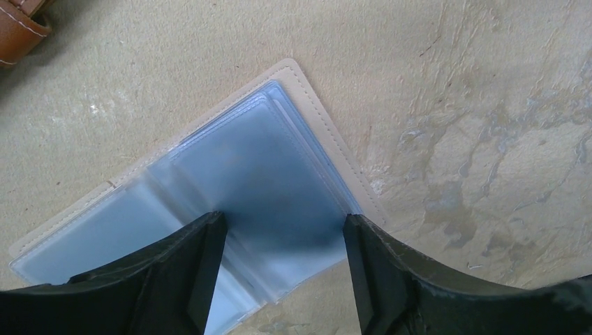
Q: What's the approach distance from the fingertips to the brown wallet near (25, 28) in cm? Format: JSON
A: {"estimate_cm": 2.6}
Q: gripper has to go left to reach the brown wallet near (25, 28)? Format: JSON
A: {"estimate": true}
